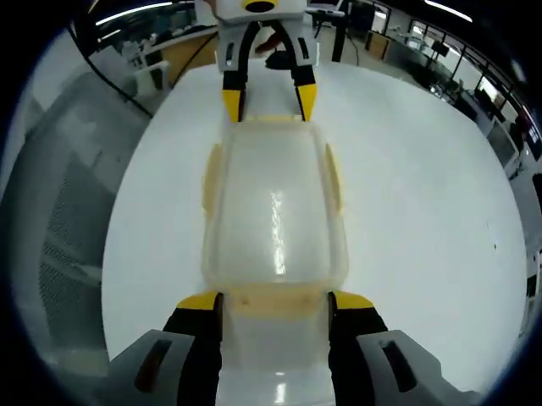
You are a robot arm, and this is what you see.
How far does the camera sit from the spot at pixel (215, 85)?
a. 97.2 cm
b. 49.9 cm
c. 13.2 cm
d. 25.7 cm
-> d
Tell me how far into the scene the spot at pixel (198, 139) sits, measured from the camera.
a. 28.0 cm
b. 19.2 cm
c. 13.2 cm
-> b
Say how far the spot at pixel (215, 85) is from the spot at pixel (420, 209).
a. 19.2 cm
b. 36.5 cm
-> b
Compare the depth of the spot at pixel (226, 118) and the spot at pixel (420, 209). Which is farther?
a. the spot at pixel (226, 118)
b. the spot at pixel (420, 209)
-> a
What depth does the camera see the spot at pixel (313, 208) at?
a. 7.2 cm
b. 15.0 cm
c. 3.5 cm
-> b
Could you estimate how far the spot at pixel (355, 159) is from the camera?
a. 17.7 cm
b. 62.9 cm
c. 9.4 cm
d. 33.4 cm
-> a
Tell me the distance between the camera and the spot at pixel (380, 344).
a. 3.0 cm
b. 1.9 cm
c. 4.6 cm
-> c
